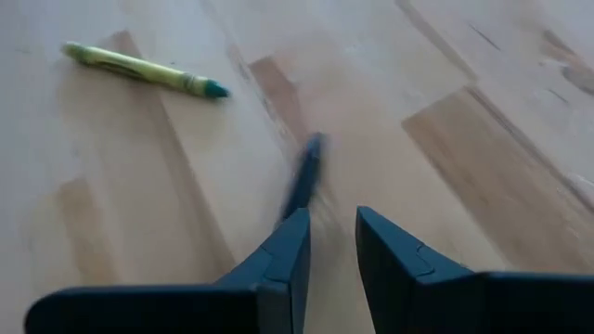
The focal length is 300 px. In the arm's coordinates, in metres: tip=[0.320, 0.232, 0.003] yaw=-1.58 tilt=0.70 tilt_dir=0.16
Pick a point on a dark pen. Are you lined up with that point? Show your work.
Dark pen: pixel (304, 176)
Where the gripper would land if it went straight down: (334, 224)
Offset right in the image ≈ -0.011 m
Offset up in the image ≈ 0.019 m
Image right, in the arm's axes = (cos(yaw), sin(yaw)) = (cos(-1.58), sin(-1.58)) = (-0.009, -1.000)
Image up, in the arm's axes = (-sin(yaw), cos(yaw)) = (1.000, -0.009)
Move = offset right · image right + offset up · image up = -0.011 · (-0.009, -1.000) + 0.019 · (1.000, -0.009) = (0.019, 0.011) m
New position = tip + move = (0.320, 0.232) + (0.019, 0.011) = (0.339, 0.243) m
Length of the move = √(0.019² + 0.011²) = 0.022 m
Lined up (within 0.02 m)? 0.022 ≥ 0.02, so no
